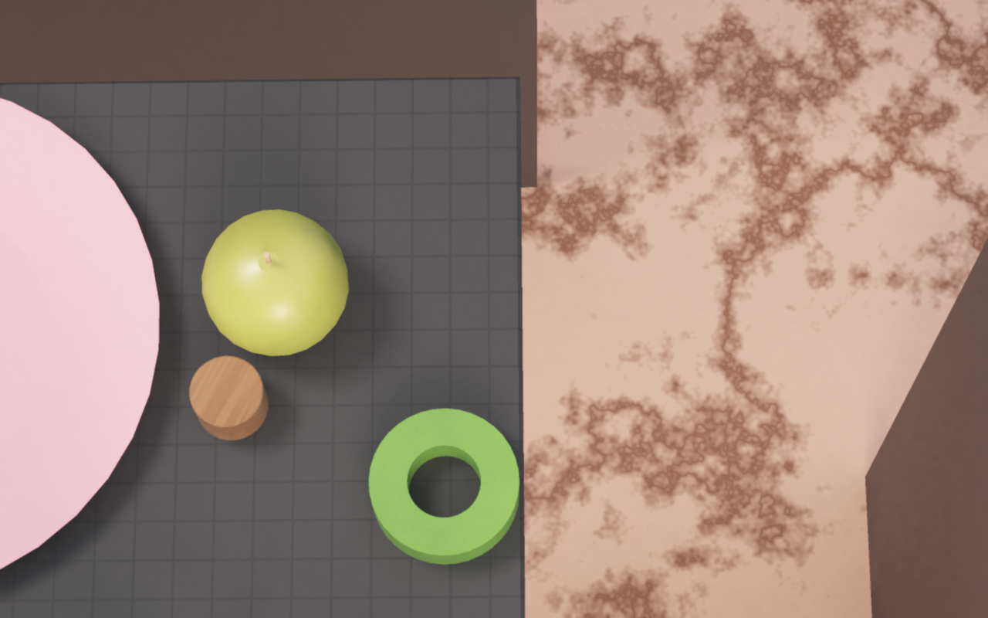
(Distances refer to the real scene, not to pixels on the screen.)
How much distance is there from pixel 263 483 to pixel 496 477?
0.104 m

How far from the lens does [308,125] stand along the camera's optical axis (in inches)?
47.01

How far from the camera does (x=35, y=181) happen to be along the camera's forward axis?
3.856 feet

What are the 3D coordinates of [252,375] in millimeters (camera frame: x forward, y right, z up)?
(1135, -105, -29)

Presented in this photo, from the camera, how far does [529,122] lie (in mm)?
1945

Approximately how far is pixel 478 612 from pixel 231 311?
168mm

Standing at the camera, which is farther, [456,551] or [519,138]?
[519,138]

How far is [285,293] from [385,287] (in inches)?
2.80

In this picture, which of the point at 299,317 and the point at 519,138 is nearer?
the point at 299,317

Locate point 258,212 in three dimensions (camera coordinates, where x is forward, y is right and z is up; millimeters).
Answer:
(1138, -102, 42)

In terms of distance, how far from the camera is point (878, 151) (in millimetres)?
2086

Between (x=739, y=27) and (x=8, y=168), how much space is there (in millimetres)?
1044

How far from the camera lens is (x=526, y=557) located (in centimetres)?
199.4

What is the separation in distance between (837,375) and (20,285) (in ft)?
3.244

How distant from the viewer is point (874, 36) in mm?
2115

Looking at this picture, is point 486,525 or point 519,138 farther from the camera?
point 519,138

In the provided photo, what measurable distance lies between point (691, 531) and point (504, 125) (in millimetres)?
857

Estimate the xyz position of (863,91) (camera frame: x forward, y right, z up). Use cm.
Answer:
(210.1, 29.7, 17.5)

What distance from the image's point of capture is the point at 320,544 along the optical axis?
113.7 cm

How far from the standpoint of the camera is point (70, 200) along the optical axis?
1171 millimetres

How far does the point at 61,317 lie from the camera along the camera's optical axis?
1163mm
